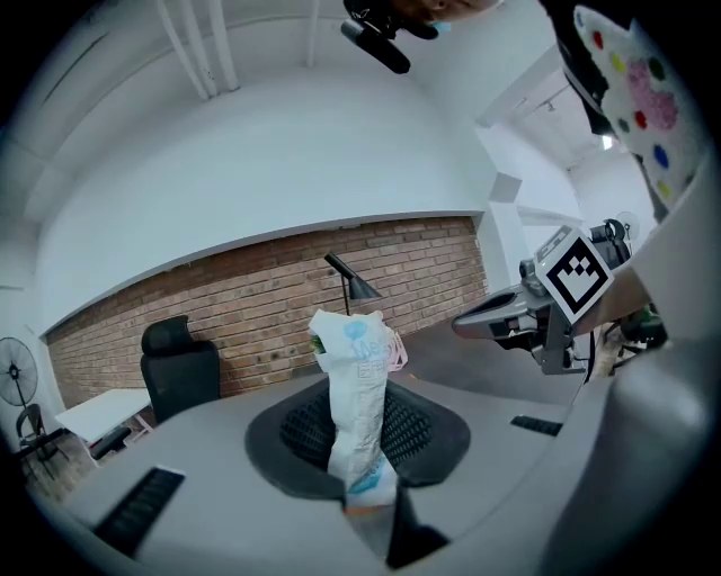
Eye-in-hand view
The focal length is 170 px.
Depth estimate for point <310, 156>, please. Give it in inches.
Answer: about 30.2 inches
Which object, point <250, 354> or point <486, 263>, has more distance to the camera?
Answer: point <486, 263>
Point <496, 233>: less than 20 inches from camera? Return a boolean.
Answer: false
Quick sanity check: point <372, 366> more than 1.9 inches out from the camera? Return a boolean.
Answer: true
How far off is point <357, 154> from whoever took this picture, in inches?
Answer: about 32.7 inches
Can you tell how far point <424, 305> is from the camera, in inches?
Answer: about 40.2 inches
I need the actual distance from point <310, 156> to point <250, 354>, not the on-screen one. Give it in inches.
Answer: about 43.8 inches
